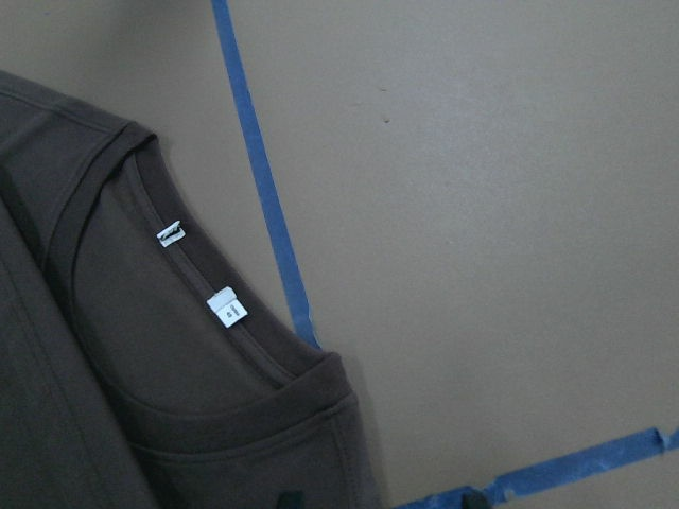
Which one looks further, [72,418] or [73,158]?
[73,158]

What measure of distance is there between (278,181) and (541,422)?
0.565ft

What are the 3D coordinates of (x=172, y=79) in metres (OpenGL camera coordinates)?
(-0.104, 0.108, -0.303)

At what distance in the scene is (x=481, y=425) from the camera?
0.683 feet

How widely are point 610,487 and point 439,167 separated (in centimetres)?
16.0

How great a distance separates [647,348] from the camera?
0.686 ft

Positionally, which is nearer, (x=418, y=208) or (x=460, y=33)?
(x=418, y=208)

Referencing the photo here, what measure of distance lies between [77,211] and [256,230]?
106 millimetres

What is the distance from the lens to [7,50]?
1.105 feet

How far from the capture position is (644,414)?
200 mm

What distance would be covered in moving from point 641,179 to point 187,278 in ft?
0.75

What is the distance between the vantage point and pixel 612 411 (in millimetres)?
202

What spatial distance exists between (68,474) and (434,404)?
0.551 feet

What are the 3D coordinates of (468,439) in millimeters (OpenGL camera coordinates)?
(54, -79, -207)

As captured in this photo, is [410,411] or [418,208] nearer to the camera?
[410,411]

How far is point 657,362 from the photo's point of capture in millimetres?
207

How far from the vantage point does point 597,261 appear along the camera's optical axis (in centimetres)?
22.6

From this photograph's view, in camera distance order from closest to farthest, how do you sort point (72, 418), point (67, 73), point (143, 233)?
point (72, 418), point (143, 233), point (67, 73)

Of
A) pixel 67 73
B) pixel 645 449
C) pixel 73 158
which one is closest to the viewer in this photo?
pixel 645 449

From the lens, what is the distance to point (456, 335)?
0.22 m

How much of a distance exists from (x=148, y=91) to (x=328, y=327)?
18.9 centimetres

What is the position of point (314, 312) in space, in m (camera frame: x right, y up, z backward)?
(-0.013, -0.029, -0.237)

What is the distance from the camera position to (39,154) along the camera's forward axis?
0.30 m
